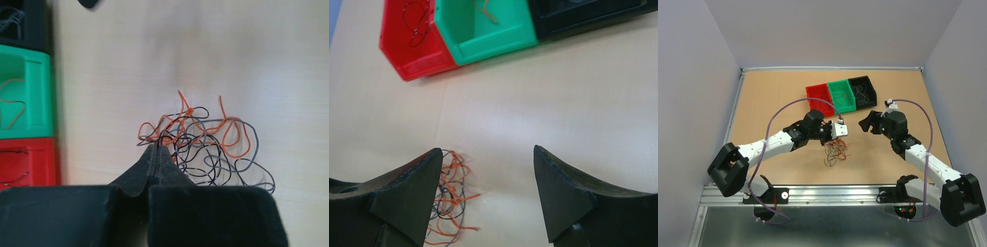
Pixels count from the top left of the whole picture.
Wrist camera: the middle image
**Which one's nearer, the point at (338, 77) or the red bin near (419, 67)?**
The red bin near (419, 67).

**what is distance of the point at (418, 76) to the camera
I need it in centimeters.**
Approx. 34 cm.

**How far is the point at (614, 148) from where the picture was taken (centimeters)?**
Approx. 21 cm.

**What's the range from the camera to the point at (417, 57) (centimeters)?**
Approx. 37 cm.

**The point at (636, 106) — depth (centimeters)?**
Approx. 21 cm.

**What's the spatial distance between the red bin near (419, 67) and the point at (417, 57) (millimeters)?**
Approx. 58 mm.

